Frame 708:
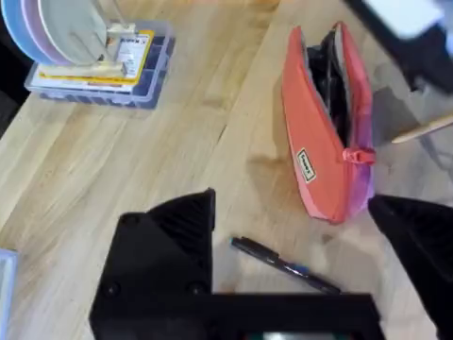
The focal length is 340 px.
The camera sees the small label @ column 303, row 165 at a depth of 39.4 centimeters.
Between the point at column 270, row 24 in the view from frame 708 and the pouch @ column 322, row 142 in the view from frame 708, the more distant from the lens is the point at column 270, row 24 in the view from frame 708.
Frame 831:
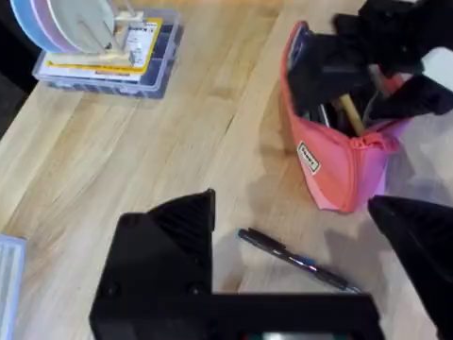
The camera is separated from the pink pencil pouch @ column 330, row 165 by 35.8 centimeters.
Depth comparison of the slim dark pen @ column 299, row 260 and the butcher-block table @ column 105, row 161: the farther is the butcher-block table.
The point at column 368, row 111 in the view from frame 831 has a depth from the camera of 37.6 centimeters.
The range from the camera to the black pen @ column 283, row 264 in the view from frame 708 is 38.3 centimeters.
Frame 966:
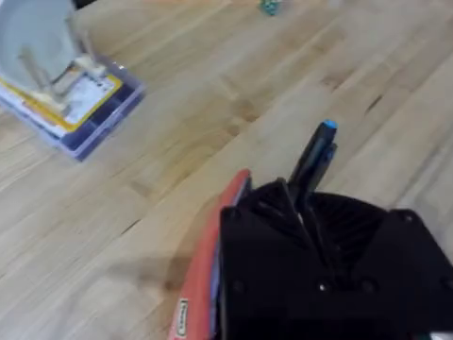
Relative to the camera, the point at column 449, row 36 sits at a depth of 64.2 centimeters.
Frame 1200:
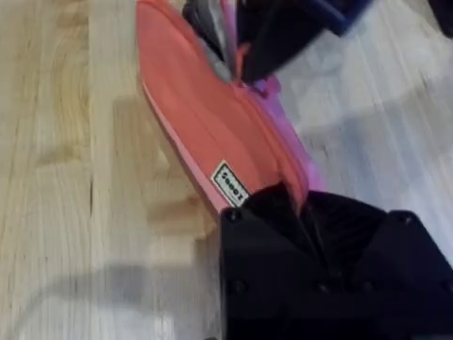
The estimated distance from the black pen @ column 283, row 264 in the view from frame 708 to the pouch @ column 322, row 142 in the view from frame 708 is 14.1 centimeters.
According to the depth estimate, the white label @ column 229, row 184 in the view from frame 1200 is 21.9 centimeters from the camera.
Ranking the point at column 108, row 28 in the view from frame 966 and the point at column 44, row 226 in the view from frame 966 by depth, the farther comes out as the point at column 108, row 28 in the view from frame 966.
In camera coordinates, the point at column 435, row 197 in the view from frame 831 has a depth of 39.2 centimeters.
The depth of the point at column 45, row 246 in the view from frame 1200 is 26.3 centimeters.
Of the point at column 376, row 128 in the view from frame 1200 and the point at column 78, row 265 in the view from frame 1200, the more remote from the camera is the point at column 376, row 128 in the view from frame 1200.
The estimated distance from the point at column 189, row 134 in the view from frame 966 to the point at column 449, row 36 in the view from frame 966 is 52.5 centimeters.
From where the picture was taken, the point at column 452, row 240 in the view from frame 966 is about 47.4 centimeters away.
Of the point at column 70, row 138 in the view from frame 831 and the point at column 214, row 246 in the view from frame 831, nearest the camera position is the point at column 214, row 246 in the view from frame 831.
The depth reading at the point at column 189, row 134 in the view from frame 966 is 47.2 centimeters.
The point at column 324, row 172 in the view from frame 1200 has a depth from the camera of 31.4 centimeters.
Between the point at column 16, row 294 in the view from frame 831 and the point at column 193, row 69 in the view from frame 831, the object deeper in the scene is the point at column 193, row 69 in the view from frame 831.
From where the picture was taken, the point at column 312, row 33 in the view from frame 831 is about 40.0 centimeters away.
